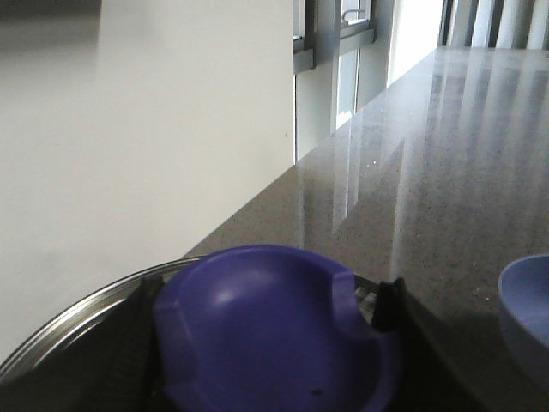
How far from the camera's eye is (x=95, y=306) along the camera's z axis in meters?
0.24

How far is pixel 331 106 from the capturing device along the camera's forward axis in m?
1.60

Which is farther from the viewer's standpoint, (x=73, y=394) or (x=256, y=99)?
(x=256, y=99)

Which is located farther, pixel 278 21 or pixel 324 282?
pixel 278 21

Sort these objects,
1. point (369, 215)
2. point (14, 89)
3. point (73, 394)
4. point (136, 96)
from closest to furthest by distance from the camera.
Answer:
point (73, 394)
point (14, 89)
point (136, 96)
point (369, 215)

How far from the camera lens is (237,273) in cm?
11.0

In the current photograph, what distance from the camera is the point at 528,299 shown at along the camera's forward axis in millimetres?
390

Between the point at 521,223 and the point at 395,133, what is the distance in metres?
0.39

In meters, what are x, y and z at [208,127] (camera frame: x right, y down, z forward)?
(-0.081, -0.074, 0.511)

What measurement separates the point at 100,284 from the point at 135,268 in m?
0.04

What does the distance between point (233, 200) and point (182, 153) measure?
0.477 feet

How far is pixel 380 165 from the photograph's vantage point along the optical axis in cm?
75.7

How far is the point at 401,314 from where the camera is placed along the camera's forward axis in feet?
0.30

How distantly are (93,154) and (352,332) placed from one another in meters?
0.33

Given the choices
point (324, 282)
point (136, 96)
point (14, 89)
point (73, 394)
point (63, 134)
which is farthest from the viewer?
point (136, 96)

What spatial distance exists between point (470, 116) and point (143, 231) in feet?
2.78

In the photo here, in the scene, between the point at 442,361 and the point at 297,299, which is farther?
the point at 297,299

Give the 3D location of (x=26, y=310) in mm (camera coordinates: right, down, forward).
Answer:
(-199, 97, 342)

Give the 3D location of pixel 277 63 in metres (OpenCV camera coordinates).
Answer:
(0.004, -0.189, 0.639)

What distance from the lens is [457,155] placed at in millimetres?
783

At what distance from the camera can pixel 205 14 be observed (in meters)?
0.47

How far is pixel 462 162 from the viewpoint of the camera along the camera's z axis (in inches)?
29.72

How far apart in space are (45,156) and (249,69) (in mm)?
311
